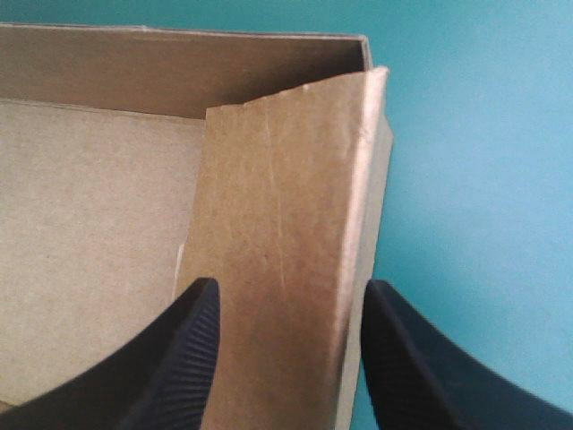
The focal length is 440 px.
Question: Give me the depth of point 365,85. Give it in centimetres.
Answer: about 11 centimetres

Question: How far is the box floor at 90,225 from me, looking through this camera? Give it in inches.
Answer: about 10 inches

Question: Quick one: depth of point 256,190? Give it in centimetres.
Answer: about 15 centimetres

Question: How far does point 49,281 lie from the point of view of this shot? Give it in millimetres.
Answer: about 249 millimetres

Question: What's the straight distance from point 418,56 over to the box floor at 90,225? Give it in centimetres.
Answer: about 19 centimetres

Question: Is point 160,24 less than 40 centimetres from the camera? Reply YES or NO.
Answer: YES

